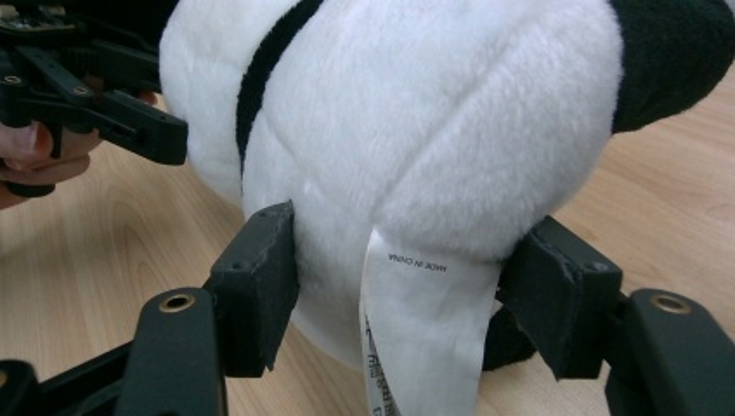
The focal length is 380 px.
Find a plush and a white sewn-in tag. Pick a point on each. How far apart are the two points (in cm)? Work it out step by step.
Plush: pixel (420, 117), depth ~ 8.9 cm
White sewn-in tag: pixel (427, 292), depth ~ 9.9 cm
Gap across the image ~ 4.4 cm
Depth gap = 9.9 - 8.9 = 1.0 cm
Total distance = sqrt(gap across the image**2 + depth gap**2) = sqrt(4.4**2 + 1.0**2) = 4.5 cm
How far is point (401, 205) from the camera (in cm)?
9.3
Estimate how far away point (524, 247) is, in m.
0.083
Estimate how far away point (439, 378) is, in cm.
10.3
